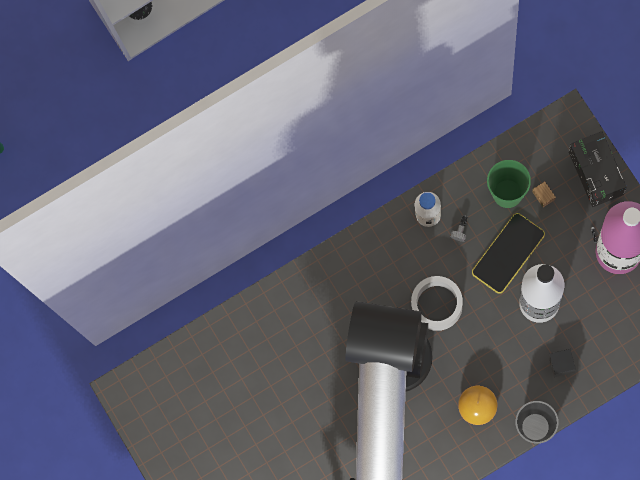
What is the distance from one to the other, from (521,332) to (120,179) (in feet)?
2.676

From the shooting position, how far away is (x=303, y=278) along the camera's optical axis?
12.510ft

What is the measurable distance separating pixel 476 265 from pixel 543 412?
30.8 centimetres

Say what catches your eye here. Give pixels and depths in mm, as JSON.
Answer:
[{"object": "block", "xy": [543, 194], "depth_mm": 3789}]

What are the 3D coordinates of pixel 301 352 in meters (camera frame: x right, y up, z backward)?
(-0.035, -0.213, -3.784)

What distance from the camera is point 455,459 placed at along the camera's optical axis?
3722 mm

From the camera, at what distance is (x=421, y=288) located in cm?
374.6

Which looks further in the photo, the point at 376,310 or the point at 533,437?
the point at 533,437

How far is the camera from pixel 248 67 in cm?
465.3

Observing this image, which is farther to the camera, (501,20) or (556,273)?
(501,20)

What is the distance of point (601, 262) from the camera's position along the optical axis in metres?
3.752

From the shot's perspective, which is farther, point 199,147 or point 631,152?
point 631,152

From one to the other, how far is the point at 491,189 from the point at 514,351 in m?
0.308

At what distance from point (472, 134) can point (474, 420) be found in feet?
3.510

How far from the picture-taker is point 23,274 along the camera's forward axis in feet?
12.264

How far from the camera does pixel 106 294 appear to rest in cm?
419.4

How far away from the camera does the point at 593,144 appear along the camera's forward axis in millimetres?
3755

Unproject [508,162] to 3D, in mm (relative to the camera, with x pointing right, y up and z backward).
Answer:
(353, 145, -3730)
